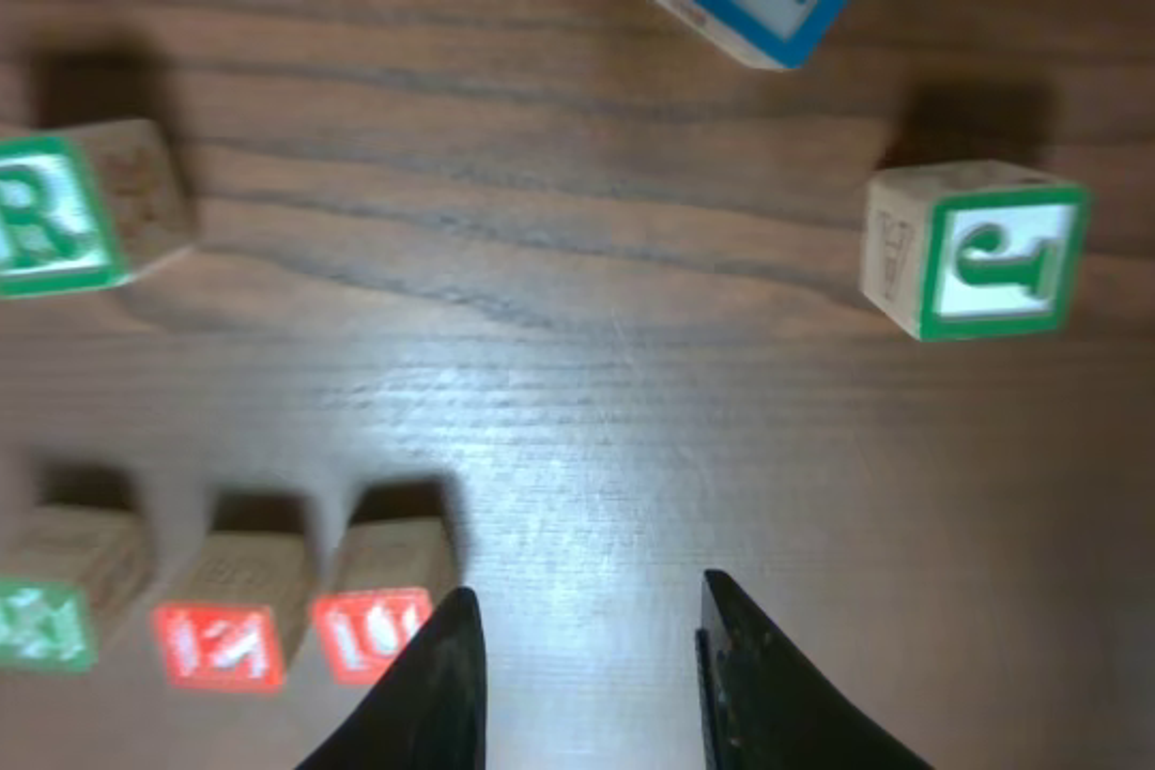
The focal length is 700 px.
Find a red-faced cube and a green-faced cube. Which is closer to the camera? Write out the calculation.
Red-faced cube: pixel (394, 574), depth ≈ 18.1 cm
Green-faced cube: pixel (974, 221), depth ≈ 13.4 cm
Comparison: 13.4 < 18.1
Answer: green-faced cube
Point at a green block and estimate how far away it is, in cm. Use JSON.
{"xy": [28, 632], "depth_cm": 18.0}
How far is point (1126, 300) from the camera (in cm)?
17.2
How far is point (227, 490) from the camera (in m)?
0.198
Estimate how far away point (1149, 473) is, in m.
0.194
